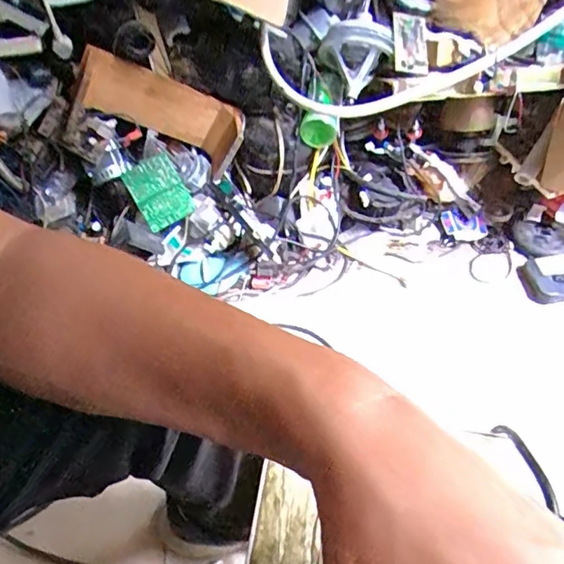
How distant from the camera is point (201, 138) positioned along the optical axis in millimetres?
1071

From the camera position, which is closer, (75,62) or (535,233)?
(75,62)

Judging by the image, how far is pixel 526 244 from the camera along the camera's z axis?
1.109m

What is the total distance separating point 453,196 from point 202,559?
2.623ft

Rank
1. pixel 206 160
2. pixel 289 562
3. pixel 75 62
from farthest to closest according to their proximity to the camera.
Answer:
pixel 206 160, pixel 75 62, pixel 289 562

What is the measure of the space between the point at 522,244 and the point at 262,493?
3.084ft

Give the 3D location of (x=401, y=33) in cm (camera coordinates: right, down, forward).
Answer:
(20.6, -42.8, 92.7)

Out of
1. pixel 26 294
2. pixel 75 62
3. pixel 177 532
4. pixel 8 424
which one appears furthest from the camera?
pixel 75 62

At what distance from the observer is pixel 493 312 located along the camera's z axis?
1.091m

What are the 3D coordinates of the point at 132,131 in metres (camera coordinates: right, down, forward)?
(-0.276, -0.277, 0.994)

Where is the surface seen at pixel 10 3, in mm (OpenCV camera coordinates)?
(-419, -430, 832)

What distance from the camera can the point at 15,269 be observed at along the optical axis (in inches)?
11.69

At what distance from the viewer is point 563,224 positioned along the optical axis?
1.086 m

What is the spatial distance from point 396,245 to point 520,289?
0.254m

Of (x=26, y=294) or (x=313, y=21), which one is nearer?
(x=26, y=294)

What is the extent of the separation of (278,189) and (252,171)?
0.063m

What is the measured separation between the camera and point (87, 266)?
29.1 centimetres

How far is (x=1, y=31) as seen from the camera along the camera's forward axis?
852 mm

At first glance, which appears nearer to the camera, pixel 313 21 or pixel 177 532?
pixel 177 532

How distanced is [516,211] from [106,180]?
816mm

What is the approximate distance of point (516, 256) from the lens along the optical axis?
1092mm

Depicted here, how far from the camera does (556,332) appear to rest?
106.6cm

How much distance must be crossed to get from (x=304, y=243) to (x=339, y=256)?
2.93 inches
